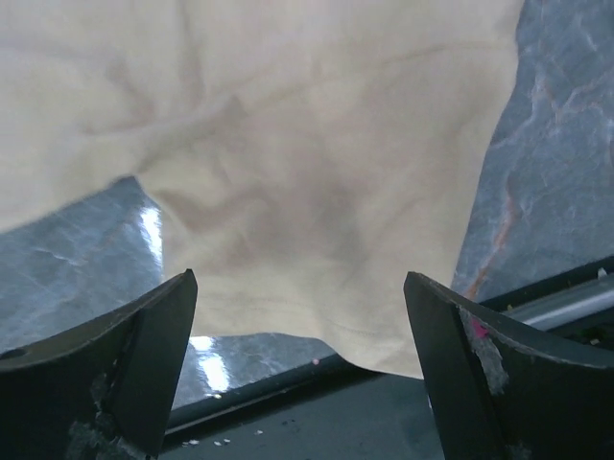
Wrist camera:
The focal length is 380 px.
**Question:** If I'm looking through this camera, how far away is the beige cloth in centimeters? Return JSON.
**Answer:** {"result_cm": 20.6}

